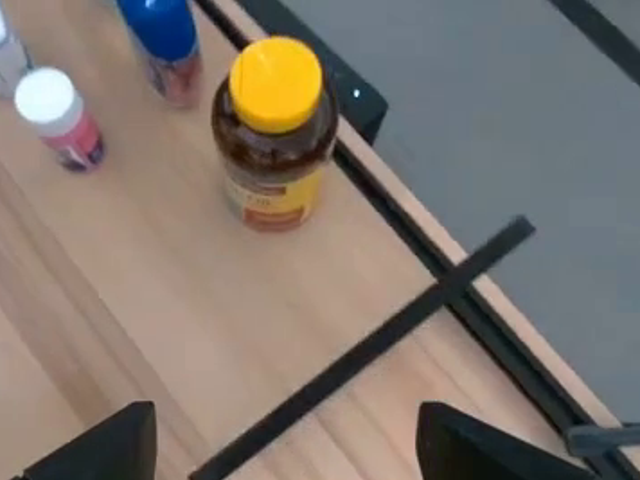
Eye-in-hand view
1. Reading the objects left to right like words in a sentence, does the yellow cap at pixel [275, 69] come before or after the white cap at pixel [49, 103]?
after
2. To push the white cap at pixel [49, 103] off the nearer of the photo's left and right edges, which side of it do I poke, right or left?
right
